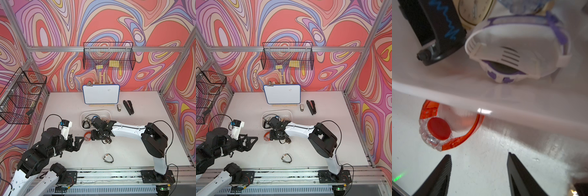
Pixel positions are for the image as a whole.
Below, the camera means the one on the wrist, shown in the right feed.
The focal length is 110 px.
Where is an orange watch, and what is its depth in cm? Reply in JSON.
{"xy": [438, 130], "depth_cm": 12.5}
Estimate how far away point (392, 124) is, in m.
0.199
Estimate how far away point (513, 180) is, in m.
0.086
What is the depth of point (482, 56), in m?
0.082
